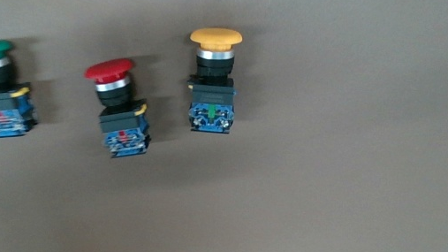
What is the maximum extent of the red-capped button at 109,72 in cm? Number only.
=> 3.7
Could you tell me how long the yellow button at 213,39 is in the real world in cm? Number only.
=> 3.7
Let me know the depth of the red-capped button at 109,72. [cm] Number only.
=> 26.5
